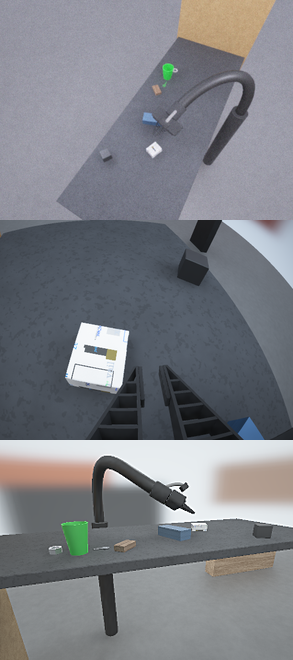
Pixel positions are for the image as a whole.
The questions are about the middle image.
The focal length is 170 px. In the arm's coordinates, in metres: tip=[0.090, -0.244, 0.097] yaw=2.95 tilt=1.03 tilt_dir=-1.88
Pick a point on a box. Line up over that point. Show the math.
Box: at (98, 358)
Spot straight below the gripper: (129, 394)
Offset right in the image ≈ -0.034 m
Offset up in the image ≈ 0.027 m
Image right, in the arm's axes = (cos(yaw), sin(yaw)) = (cos(2.95), sin(2.95)) = (-0.982, 0.190)
Image up, in the arm's axes = (-sin(yaw), cos(yaw)) = (-0.190, -0.982)
Move = offset right · image right + offset up · image up = -0.034 · (-0.982, 0.190) + 0.027 · (-0.190, -0.982) = (0.028, -0.033) m
New position = tip + move = (0.090, -0.244) + (0.028, -0.033) = (0.118, -0.277) m
Distance to move = √(0.028² + (-0.033)²) = 0.043 m
Lined up before the move (within 0.02 m)? 0.043 ≥ 0.02, so no
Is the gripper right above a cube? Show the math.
Cube: at (192, 267)
Spot straight below the gripper: (129, 394)
Offset right in the image ≈ 0.107 m
Offset up in the image ≈ 0.199 m
Image right, in the arm's axes = (cos(yaw), sin(yaw)) = (cos(2.95), sin(2.95)) = (-0.982, 0.190)
Image up, in the arm's axes = (-sin(yaw), cos(yaw)) = (-0.190, -0.982)
Move = offset right · image right + offset up · image up = 0.107 · (-0.982, 0.190) + 0.199 · (-0.190, -0.982) = (-0.143, -0.175) m
New position = tip + move = (0.090, -0.244) + (-0.143, -0.175) = (-0.053, -0.419) m
Distance to move = √((-0.143)² + (-0.175)²) = 0.226 m
Lined up (within 0.02 m)? 0.226 ≥ 0.02, so no
